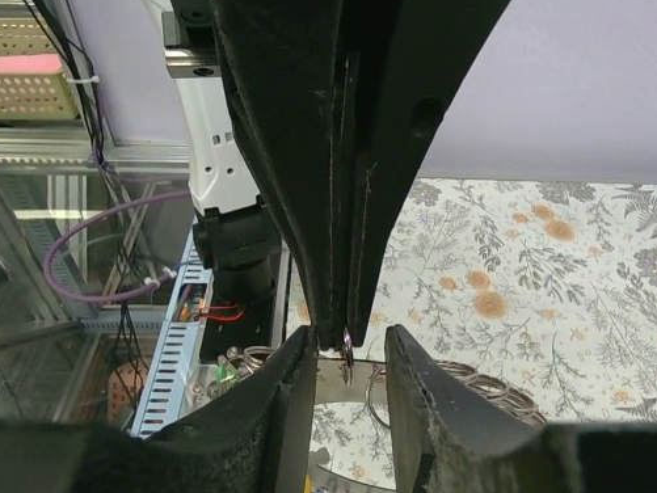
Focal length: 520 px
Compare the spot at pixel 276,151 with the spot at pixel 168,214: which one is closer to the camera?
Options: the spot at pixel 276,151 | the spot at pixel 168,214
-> the spot at pixel 276,151
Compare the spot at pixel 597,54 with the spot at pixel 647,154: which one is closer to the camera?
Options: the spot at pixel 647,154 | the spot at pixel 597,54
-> the spot at pixel 597,54
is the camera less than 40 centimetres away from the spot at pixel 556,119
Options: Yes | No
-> No
